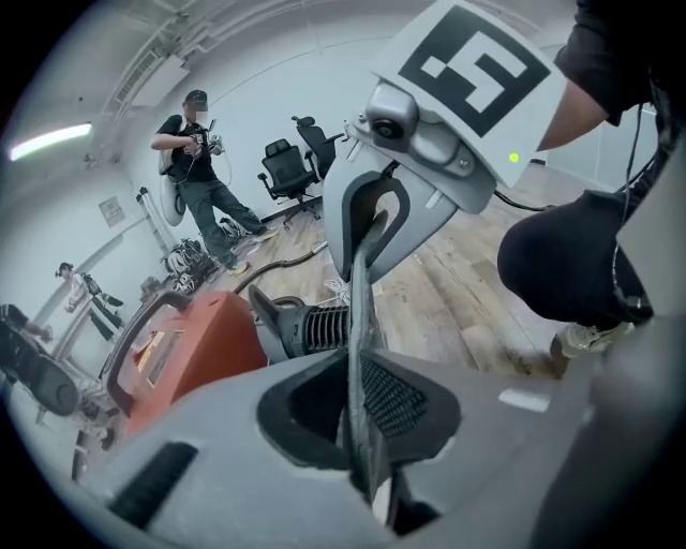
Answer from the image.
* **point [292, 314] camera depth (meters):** 0.146
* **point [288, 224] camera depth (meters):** 1.952
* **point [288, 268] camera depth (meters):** 1.059
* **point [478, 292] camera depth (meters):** 0.508
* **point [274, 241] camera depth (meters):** 1.608
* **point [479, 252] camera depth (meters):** 0.651
